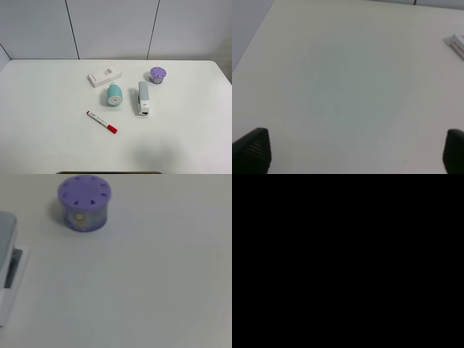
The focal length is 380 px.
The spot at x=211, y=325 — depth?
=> about 45.5 cm
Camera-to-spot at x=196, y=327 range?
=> about 45.2 cm
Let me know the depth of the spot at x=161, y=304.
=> about 47.3 cm
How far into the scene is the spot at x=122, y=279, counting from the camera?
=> about 49.9 cm
